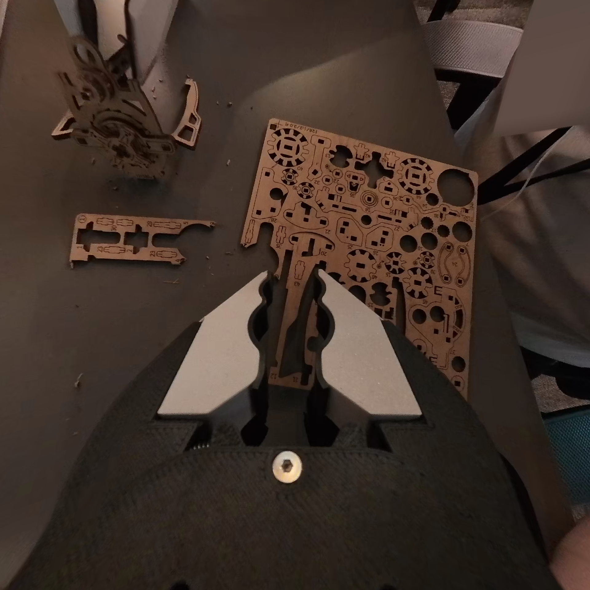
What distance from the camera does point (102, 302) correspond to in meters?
0.15

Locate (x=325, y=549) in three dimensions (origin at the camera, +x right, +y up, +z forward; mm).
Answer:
(5, -41, 40)

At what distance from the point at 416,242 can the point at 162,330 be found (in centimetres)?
18.0

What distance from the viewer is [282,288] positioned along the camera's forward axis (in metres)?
0.16

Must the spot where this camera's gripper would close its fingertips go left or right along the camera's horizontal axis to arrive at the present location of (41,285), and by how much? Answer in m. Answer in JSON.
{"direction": "left", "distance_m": 0.151}

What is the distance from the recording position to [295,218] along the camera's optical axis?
170 mm

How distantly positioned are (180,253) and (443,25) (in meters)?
0.50

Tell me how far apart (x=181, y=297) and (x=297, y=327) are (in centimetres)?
7.6

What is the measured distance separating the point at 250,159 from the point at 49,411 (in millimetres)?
197

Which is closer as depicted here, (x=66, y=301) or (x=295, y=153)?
(x=66, y=301)

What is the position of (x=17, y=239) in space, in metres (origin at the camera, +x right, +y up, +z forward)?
(-0.169, 0.034, 0.151)

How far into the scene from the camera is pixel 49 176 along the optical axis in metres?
0.16

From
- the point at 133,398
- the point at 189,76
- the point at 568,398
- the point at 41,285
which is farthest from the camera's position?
the point at 568,398

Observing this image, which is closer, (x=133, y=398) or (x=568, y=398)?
(x=133, y=398)

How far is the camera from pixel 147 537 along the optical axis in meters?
0.04

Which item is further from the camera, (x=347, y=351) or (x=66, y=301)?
(x=66, y=301)

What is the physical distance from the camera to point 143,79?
136 millimetres

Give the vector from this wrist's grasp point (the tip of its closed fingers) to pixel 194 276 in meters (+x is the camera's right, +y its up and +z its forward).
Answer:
(-0.064, -0.002, 0.006)

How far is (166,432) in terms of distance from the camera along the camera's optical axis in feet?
0.20

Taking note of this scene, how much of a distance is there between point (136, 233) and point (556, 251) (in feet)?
1.02

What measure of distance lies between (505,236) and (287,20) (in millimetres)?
260

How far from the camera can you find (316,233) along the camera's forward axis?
0.558 ft

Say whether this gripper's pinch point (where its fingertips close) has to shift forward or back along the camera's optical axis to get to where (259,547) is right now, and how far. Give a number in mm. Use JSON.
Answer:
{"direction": "back", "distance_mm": 112}

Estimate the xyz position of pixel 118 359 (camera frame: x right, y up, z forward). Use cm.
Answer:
(-10.4, -3.8, 14.6)

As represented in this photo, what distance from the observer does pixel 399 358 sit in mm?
79

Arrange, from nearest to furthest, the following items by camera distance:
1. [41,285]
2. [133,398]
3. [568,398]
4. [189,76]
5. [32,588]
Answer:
[32,588] < [133,398] < [41,285] < [189,76] < [568,398]

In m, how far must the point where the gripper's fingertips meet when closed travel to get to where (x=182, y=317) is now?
0.07
